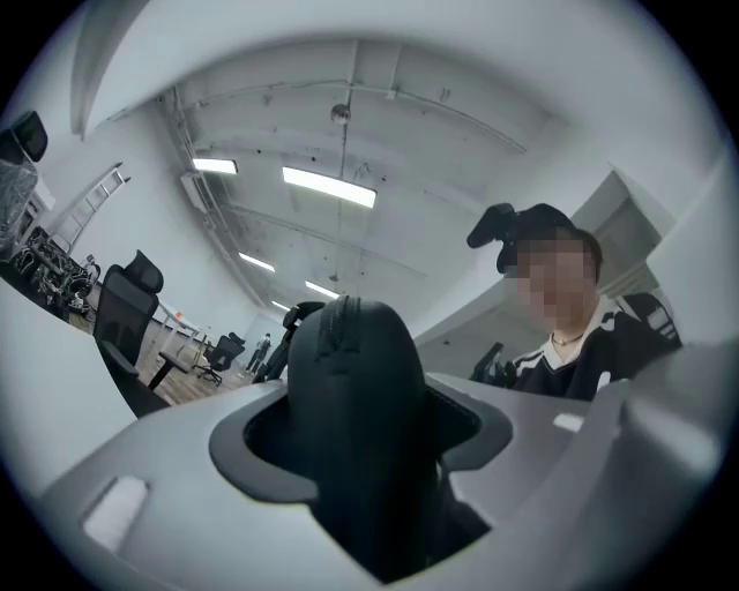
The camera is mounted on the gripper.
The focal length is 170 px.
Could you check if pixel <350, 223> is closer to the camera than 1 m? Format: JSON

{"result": false}

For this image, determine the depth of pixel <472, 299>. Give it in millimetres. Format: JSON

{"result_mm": 1457}

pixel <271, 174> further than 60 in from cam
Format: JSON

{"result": true}

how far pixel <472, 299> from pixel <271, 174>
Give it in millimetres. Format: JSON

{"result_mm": 3470}

